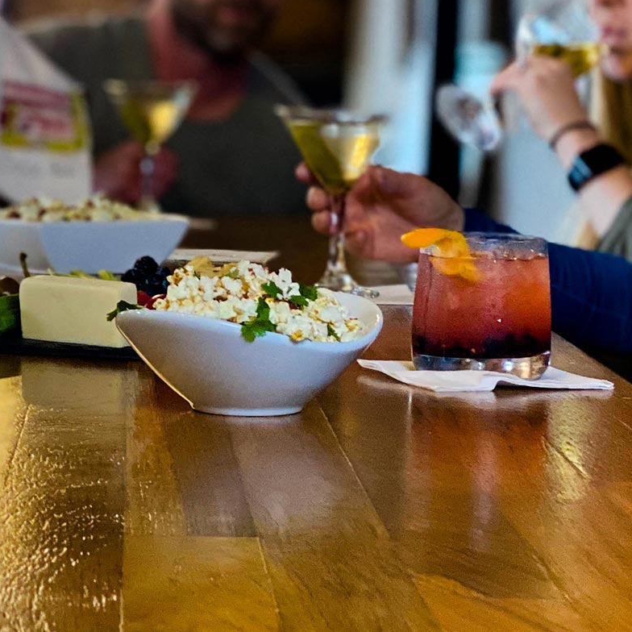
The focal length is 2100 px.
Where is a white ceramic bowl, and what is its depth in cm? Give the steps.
Position in the image: (241, 361)
Opposite edges: (135, 350), (360, 355)
Span in pixels = √((360 - 135)² + (355 - 350)²) = 225 px
Physical span ≈ 12.7 cm
Depth = focal length × physical span / span in pixels = 2100 × 12.7 / 225 = 118.5 cm
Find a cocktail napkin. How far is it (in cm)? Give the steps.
Position in the image: (479, 380)
Opposite edges: (357, 363), (610, 386)
Span in pixels = √((610 - 357)² + (386 - 363)²) = 254 px
Physical span ≈ 15.5 cm
Depth = focal length × physical span / span in pixels = 2100 × 15.5 / 254 = 128.1 cm
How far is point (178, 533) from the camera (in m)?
0.97
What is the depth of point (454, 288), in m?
1.31
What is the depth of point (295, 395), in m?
1.19
